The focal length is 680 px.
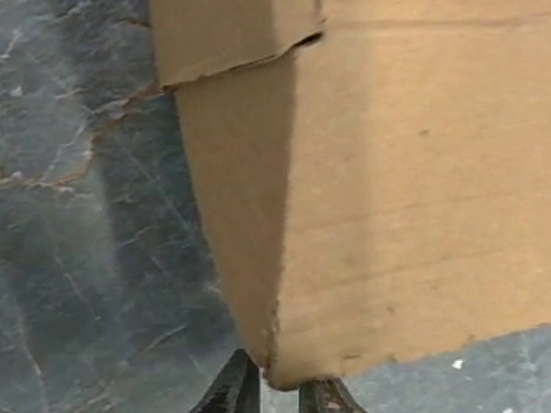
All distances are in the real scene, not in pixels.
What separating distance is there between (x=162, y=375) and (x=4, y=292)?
0.038 m

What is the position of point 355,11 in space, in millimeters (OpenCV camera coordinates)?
(11, -26, 95)

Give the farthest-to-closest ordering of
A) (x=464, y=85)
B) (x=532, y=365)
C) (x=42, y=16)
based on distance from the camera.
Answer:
(x=532, y=365), (x=42, y=16), (x=464, y=85)

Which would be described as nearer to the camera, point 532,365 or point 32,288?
point 32,288

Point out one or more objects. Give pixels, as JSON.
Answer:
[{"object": "box", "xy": [550, 124]}]

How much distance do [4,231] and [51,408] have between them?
0.038m

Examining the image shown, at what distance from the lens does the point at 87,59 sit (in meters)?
0.137

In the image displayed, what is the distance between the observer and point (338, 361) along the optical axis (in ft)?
0.419

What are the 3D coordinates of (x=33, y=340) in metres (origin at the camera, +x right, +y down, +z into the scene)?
(-0.049, 0.027, 0.136)

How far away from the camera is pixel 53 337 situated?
0.138 meters

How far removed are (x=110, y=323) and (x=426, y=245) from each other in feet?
0.224

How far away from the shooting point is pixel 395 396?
0.175 meters

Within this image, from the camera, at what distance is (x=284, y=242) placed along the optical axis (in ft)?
0.368

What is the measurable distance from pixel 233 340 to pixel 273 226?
50 millimetres

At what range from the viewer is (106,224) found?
5.54 inches

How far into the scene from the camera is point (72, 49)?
0.136m

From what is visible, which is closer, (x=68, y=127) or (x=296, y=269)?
(x=296, y=269)

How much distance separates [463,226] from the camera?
0.121 metres
